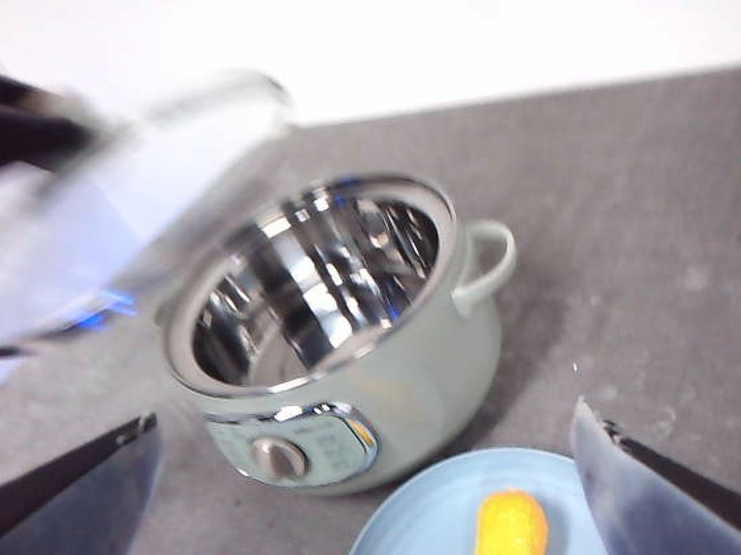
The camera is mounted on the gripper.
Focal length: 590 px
<question>If you're looking at the lid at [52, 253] in the image and want to look at the yellow-orange corn next, which way do you shift your gaze, left or right?</question>
<answer>right</answer>
<question>Is the left half of the image free of the lid?</question>
<answer>no</answer>
<question>If a loop walks image rows from top to bottom, which of the lid or the yellow-orange corn does it hit last?</question>
<answer>the yellow-orange corn</answer>
<question>Which side edge of the frame is the yellow-orange corn closest to: right or left?</question>
<answer>right</answer>
